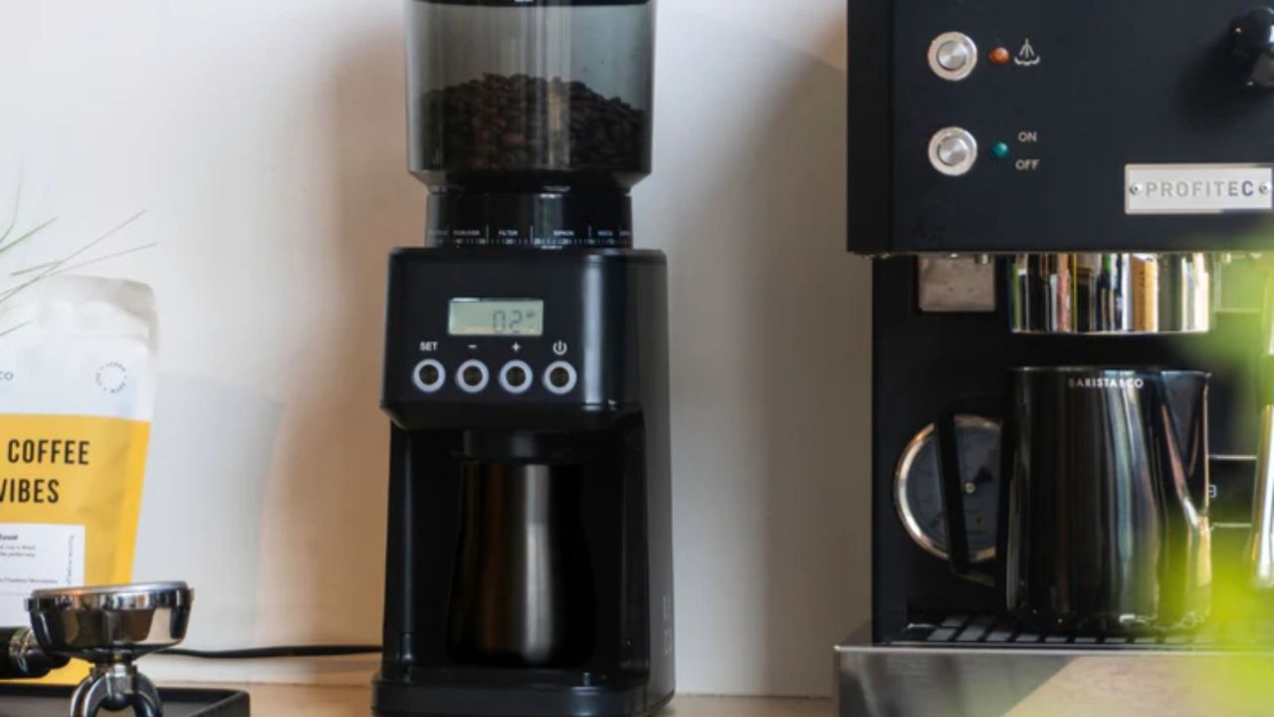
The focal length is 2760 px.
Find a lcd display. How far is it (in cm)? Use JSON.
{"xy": [496, 317], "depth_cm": 127.5}
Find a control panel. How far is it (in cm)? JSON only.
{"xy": [519, 327], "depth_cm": 127.5}
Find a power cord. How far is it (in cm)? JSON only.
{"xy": [277, 652], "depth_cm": 149.4}
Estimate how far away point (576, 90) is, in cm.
134.0
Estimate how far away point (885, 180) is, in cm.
120.5
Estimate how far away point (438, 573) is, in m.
1.36
